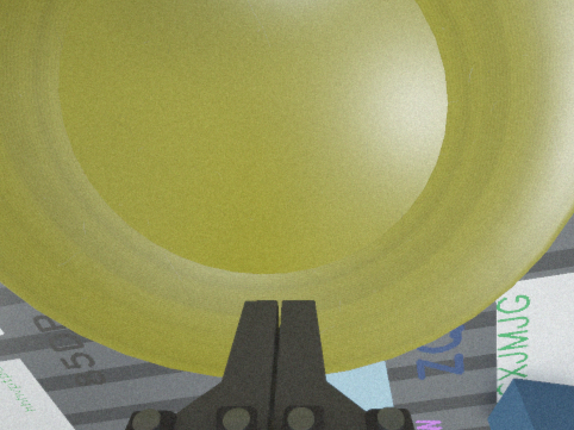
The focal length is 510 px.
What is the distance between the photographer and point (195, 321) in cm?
23.6

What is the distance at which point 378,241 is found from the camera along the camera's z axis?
218 mm

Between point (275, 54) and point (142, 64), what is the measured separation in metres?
0.05

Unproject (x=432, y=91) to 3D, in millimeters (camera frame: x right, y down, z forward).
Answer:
(52, -45, 179)

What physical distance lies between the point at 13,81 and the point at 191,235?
8.6 cm

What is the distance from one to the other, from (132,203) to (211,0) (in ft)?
0.29

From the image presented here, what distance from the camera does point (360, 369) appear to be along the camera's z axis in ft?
0.89

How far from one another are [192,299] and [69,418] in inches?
5.21

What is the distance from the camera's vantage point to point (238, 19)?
0.17 metres

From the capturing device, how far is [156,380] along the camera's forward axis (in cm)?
28.0

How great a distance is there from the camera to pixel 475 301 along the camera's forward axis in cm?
21.6

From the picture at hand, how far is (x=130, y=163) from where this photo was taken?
0.20m

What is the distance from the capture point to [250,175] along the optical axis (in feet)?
0.66

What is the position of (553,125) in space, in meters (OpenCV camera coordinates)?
(0.093, -0.031, 0.173)
